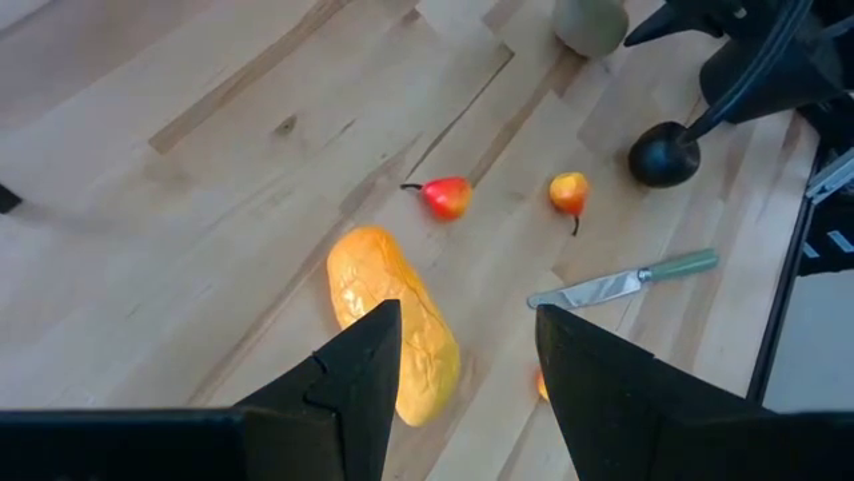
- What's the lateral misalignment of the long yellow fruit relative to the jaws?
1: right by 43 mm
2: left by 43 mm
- 2
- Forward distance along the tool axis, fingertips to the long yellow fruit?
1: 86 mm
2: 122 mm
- 2
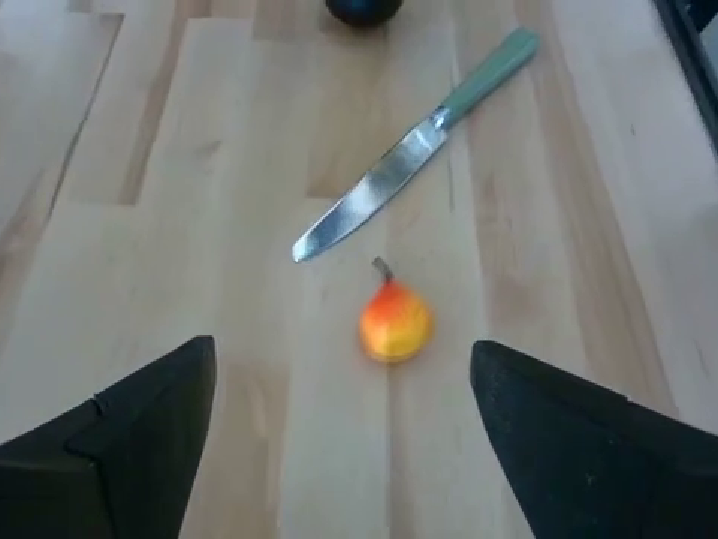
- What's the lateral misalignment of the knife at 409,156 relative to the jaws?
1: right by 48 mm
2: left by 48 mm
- 1
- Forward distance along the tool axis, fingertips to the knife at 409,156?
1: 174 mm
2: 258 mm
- 1
